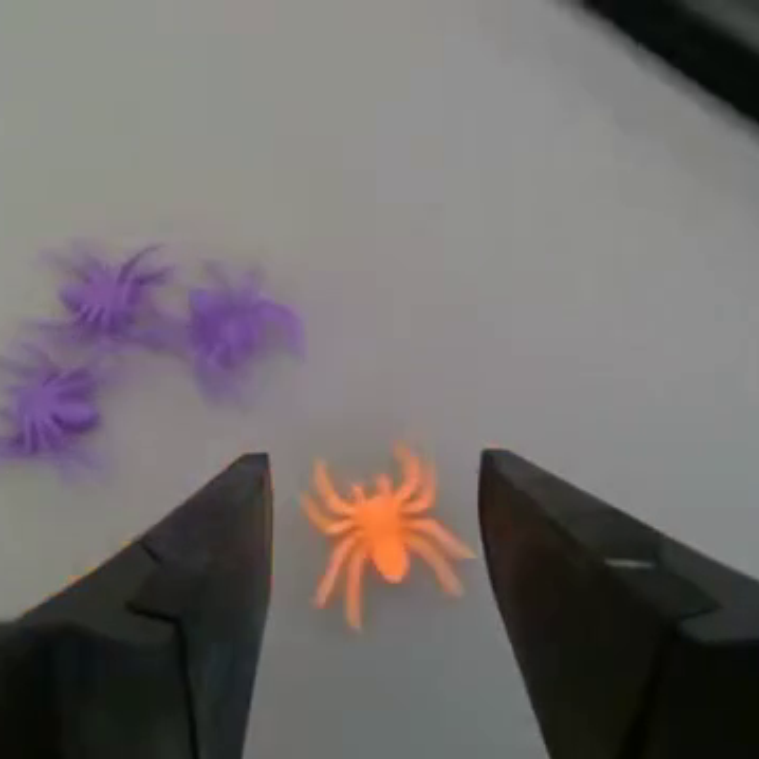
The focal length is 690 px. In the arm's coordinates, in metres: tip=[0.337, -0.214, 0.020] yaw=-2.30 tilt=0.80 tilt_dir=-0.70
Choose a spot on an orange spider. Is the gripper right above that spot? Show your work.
Orange spider: at (377, 535)
Going straight down, the gripper lands at: (365, 524)
Offset right in the image ≈ 0.002 m
Offset up in the image ≈ -0.002 m
Image right, in the arm's axes = (cos(yaw), sin(yaw)) = (cos(-2.30), sin(-2.30)) = (-0.666, -0.746)
Image up, in the arm's axes = (-sin(yaw), cos(yaw)) = (0.746, -0.666)
Move = offset right × image right + offset up × image up = 0.002 × (-0.666, -0.746) + (-0.002) × (0.746, -0.666) = (-0.003, 0.000) m
Goal = tip + move = (0.337, -0.214) + (-0.003, 0.000) = (0.334, -0.214) m
Distance to move = √((-0.003)² + 0.000²) = 0.003 m
Lined up (within 0.02 m)? 0.003 < 0.02, so yes
